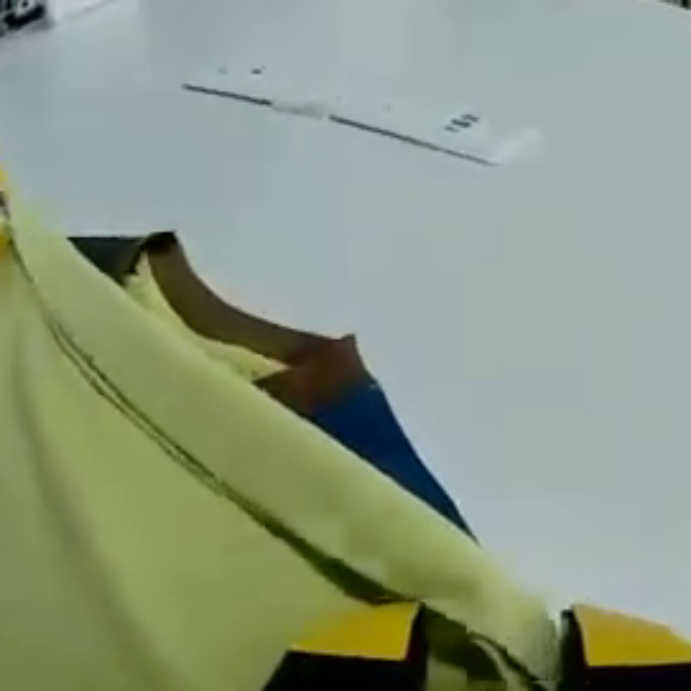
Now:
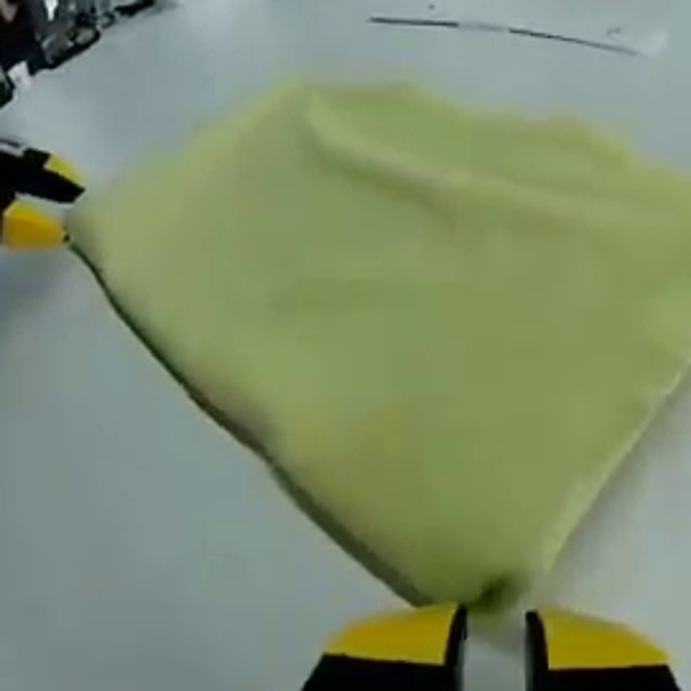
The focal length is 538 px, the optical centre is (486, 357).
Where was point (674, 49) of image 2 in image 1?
[548, 151]
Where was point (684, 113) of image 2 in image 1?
[538, 290]
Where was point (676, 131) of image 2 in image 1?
[518, 335]
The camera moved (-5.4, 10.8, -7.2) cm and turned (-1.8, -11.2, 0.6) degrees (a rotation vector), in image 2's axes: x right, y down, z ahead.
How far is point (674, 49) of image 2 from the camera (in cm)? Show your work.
Same point in image 1: (548, 151)
Lens distortion: too large to triangulate
Depth ≈ 34.2 cm
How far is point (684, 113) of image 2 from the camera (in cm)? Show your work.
Same point in image 1: (538, 290)
Lens distortion: too large to triangulate
Depth ≈ 27.4 cm
